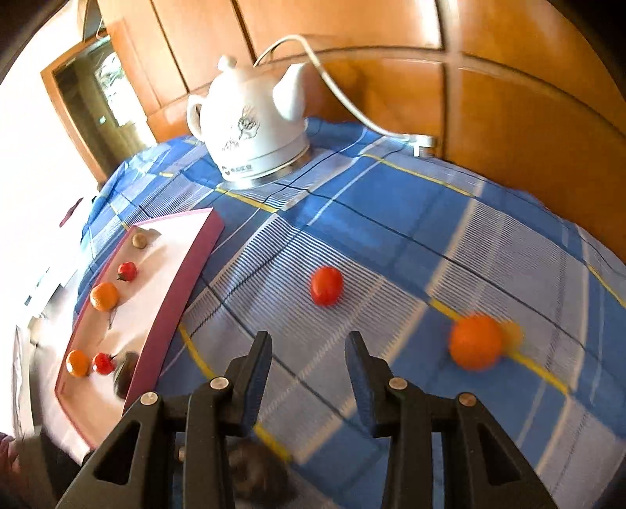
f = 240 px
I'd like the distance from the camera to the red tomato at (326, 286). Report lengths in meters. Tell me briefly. It's 0.176 m away.
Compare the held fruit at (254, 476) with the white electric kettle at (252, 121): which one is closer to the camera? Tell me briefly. I'd say the held fruit.
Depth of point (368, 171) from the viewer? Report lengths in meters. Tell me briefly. About 0.279 m.
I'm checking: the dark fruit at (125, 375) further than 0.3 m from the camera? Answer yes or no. No
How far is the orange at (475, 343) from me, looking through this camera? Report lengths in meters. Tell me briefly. Close to 0.118 m.
